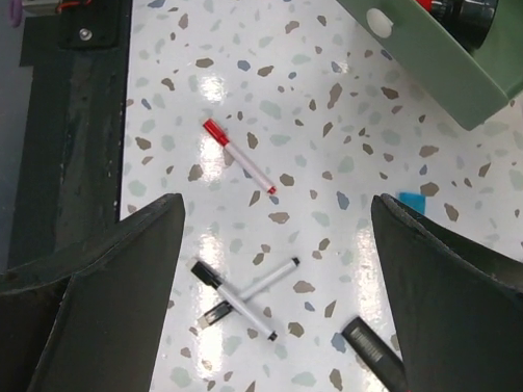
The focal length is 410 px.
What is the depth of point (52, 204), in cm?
43.1
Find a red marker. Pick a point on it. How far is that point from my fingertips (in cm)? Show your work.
Where the fingertips would meet: at (275, 204), depth ≈ 14.9 cm
Red marker: at (214, 130), depth ≈ 43.2 cm
Forward = object depth - fingertip depth = 43.2 - 14.9 = 28.3 cm
Right of the fingertips ≈ -6.7 cm
Down from the fingertips ≈ -4.4 cm
Distance = √(forward² + right² + down²) = √(28.3² + (-6.7)² + (-4.4)²) = 29.4 cm
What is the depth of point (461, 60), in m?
0.23
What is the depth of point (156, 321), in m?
0.12
